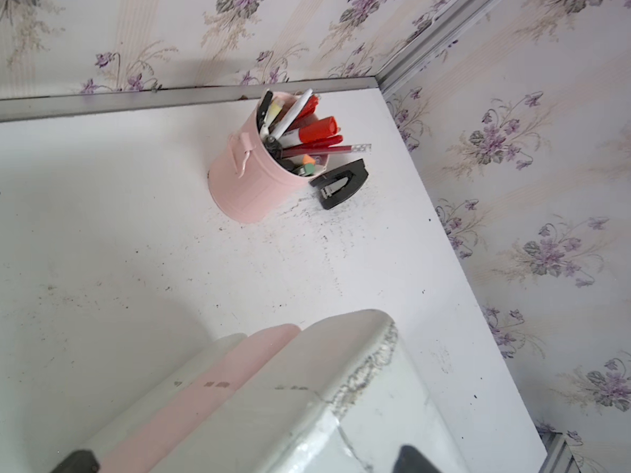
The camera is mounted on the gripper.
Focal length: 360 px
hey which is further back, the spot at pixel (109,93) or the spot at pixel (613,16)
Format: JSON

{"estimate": "spot at pixel (613,16)"}

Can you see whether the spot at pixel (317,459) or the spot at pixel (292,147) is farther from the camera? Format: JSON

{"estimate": "spot at pixel (292,147)"}

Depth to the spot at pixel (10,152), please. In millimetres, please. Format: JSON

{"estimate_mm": 293}

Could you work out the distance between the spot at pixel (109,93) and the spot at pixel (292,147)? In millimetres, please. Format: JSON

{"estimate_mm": 228}

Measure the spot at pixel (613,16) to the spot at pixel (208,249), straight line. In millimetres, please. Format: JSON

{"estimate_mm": 638}

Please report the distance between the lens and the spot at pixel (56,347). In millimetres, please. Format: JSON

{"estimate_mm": 270}

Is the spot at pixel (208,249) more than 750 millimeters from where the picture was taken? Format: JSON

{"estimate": false}

